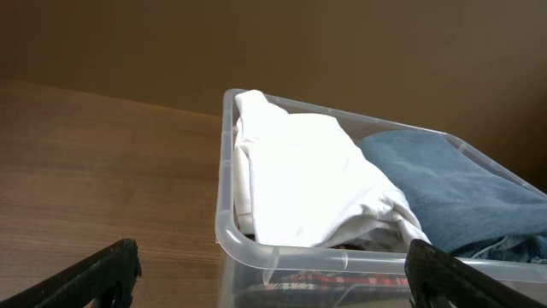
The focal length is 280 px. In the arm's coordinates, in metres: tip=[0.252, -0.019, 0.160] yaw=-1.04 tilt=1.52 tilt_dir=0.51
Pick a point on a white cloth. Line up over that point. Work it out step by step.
White cloth: at (298, 185)
Going straight down, the gripper lands: below the image
Offset right in the image ≈ 0.036 m
Offset up in the image ≈ 0.125 m
Image right, in the arm's axes = (cos(yaw), sin(yaw)) = (cos(-1.04), sin(-1.04)) = (0.506, -0.862)
Image up, in the arm's axes = (-sin(yaw), cos(yaw)) = (0.862, 0.506)
Move = offset right * image right + offset up * image up = 0.036 * (0.506, -0.862) + 0.125 * (0.862, 0.506) = (0.126, 0.032) m
New position = tip + move = (0.252, -0.019) + (0.126, 0.032) = (0.378, 0.013) m
Length of the move = sqrt(0.126^2 + 0.032^2) = 0.130 m
Already lined up (within 0.02 m)? 0.130 >= 0.02, so no
